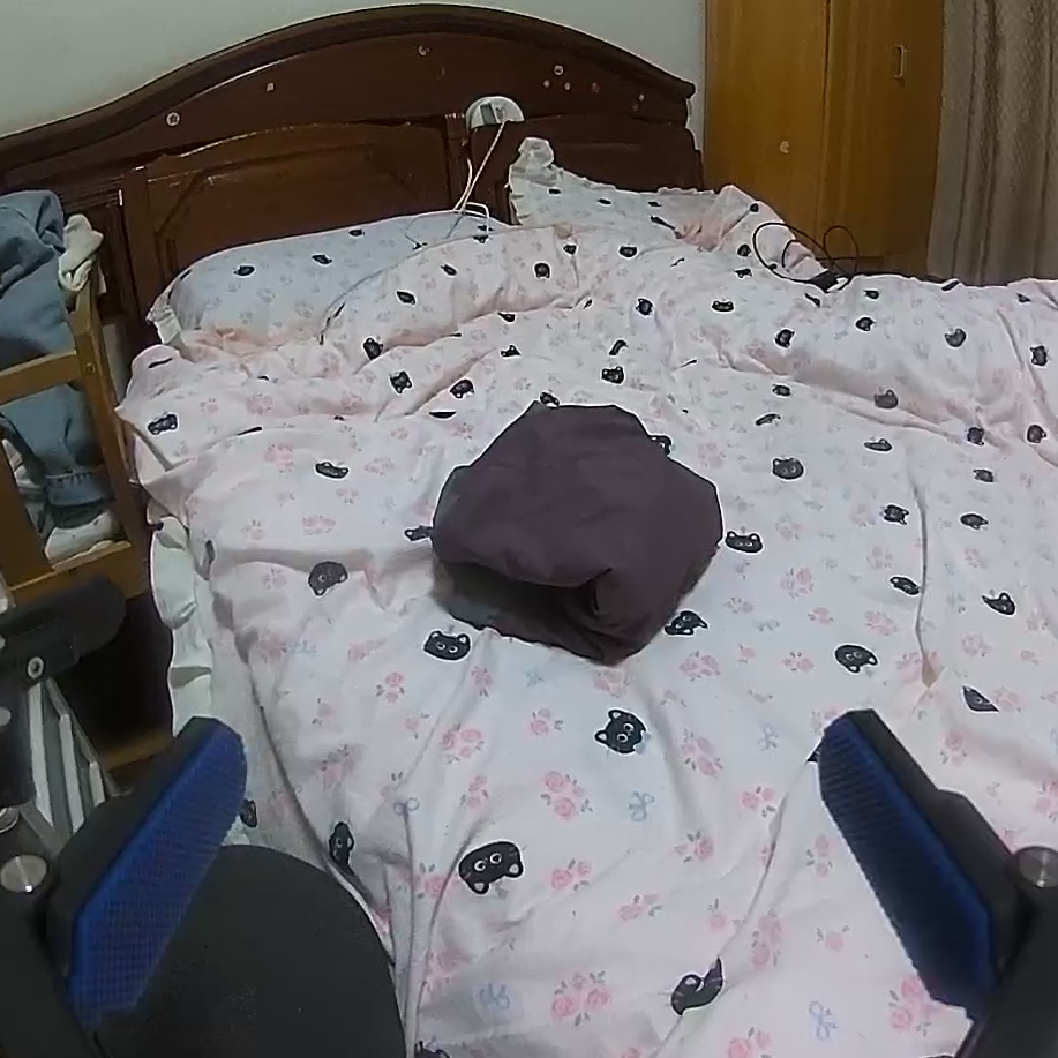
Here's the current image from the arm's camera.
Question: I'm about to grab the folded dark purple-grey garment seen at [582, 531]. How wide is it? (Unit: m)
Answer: Around 0.178 meters

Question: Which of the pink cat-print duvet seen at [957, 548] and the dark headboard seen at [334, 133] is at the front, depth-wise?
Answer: The pink cat-print duvet

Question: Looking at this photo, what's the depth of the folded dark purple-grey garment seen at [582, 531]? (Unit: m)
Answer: Around 0.454 meters

